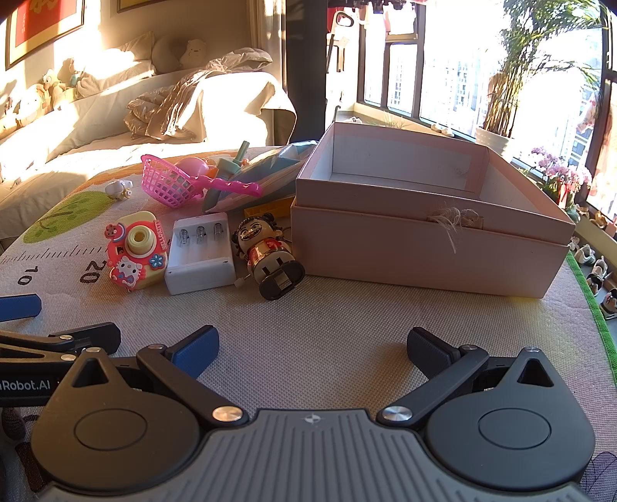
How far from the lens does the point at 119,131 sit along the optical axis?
111.9cm

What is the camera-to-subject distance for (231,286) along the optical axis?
0.617 ft

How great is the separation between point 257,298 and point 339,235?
6.5cm

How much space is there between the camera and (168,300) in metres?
0.175

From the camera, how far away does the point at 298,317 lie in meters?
0.167

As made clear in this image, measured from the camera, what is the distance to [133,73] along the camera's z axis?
3.376 feet

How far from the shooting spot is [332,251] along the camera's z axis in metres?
0.179

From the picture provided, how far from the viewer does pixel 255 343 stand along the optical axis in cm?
15.2

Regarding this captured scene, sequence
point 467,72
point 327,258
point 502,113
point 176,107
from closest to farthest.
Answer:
point 327,258 < point 176,107 < point 502,113 < point 467,72

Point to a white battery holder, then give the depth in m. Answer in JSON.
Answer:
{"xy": [201, 251], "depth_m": 0.193}

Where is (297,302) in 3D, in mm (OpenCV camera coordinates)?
(-9, 26, 177)

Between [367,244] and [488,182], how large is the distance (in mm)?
228

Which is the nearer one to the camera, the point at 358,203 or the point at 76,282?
the point at 358,203

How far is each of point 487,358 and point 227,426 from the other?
3.05 inches

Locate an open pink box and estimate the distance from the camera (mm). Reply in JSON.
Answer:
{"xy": [424, 216], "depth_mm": 157}

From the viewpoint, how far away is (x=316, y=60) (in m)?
1.192

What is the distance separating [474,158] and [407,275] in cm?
21.8

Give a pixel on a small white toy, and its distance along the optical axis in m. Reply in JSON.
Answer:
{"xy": [119, 188], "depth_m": 0.294}

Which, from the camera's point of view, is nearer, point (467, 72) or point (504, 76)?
point (504, 76)

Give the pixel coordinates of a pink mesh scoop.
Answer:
(173, 179)

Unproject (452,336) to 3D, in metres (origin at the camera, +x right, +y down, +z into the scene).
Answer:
(0.084, 0.045, 0.153)
